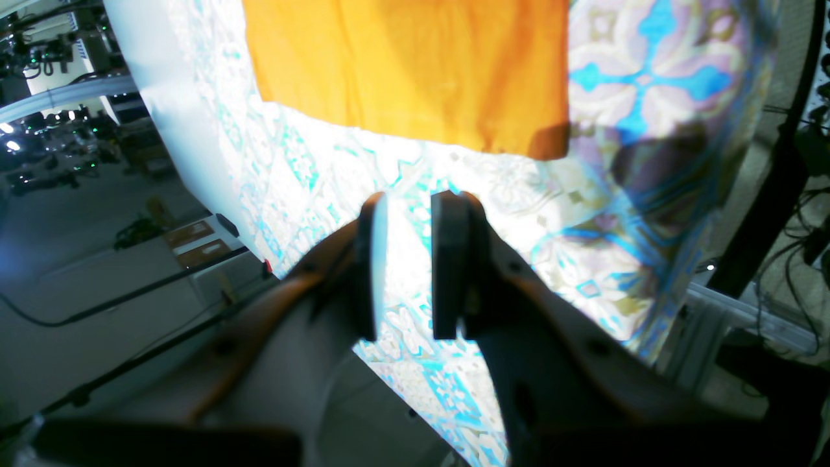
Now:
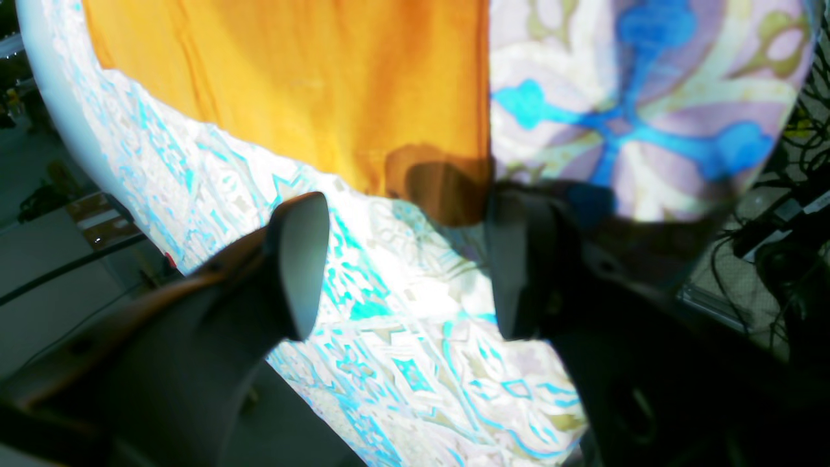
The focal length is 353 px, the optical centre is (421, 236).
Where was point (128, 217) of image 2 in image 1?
[231, 234]
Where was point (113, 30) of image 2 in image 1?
[280, 71]
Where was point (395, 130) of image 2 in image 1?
[506, 105]
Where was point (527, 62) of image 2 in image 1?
[589, 53]
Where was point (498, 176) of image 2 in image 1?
[574, 123]
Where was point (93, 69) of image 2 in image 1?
[245, 104]
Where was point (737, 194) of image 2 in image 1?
[717, 108]
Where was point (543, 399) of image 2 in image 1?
[610, 289]
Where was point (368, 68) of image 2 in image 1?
[491, 69]
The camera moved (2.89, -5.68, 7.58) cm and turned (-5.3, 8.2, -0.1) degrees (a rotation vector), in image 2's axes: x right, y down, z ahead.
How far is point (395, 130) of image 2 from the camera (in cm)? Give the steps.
In image 1: (506, 105)
Lens distortion: small
Corrected for the turn = (506, 105) rotated by (5.3, -8.2, 0.1) degrees = (456, 70)
Disparity in x = 456 - 395 = 61 px
Pixels from centre = 456 - 421 = 35 px
Depth = (focal length * move right - pixels from centre * move ahead) / disparity = (353 * 2.89 - 35 * 7.58) / 61 = (1020.17 - 265.3) / 61 = 754.87 / 61 = 12.4 cm
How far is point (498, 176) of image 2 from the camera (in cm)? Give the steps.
In image 1: (574, 123)
Lens distortion: small
Corrected for the turn = (574, 123) rotated by (5.3, -8.2, 0.1) degrees = (521, 93)
Disparity in y = 93 - 176 = -83 px
Pixels from centre = 93 - 236 = -143 px
Depth = (focal length * move down - pixels from centre * move ahead) / disparity = (353 * (-5.68) - (-143) * 7.58) / (-83) = (-2005.04 - (-1083.94)) / (-83) = -921.1 / (-83) = 11.1 cm
